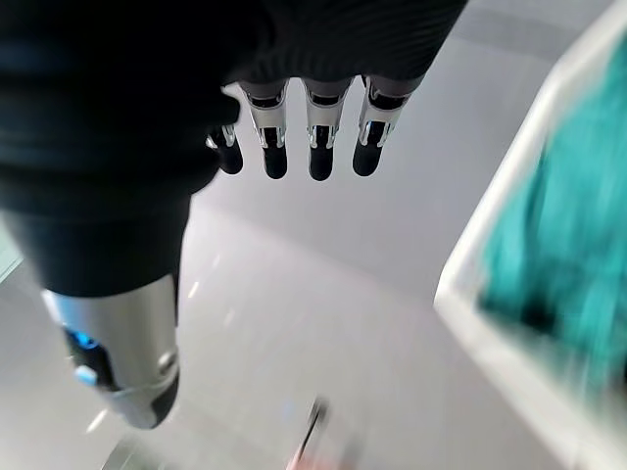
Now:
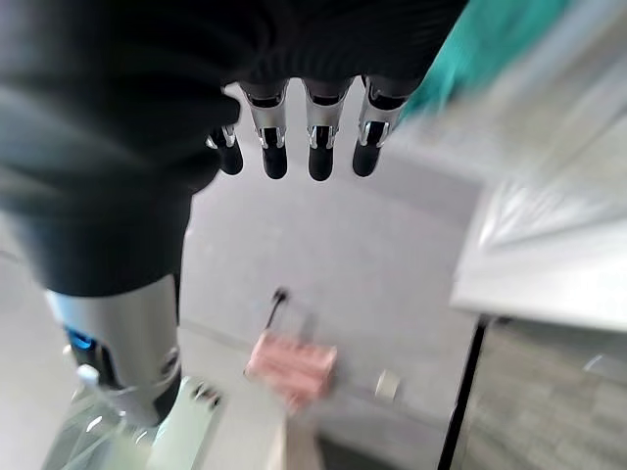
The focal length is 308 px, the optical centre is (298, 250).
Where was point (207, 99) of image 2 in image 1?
on the gripper
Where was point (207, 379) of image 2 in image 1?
out of view
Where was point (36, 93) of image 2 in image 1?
on the gripper
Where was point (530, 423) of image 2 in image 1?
out of view
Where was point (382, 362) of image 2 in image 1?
out of view
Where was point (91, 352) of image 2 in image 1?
on the gripper
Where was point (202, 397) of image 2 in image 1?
out of view
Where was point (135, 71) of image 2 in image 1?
on the gripper
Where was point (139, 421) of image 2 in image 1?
on the gripper
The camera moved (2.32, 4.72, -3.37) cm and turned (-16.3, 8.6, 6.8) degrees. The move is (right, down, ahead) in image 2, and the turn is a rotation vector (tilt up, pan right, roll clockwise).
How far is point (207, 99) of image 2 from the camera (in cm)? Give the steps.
Match in image 1: it moves with the camera, so can't triangulate
Depth ≈ 5.8 cm
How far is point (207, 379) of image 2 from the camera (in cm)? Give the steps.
Match in image 1: out of view, so can't triangulate
Depth ≈ 127.7 cm
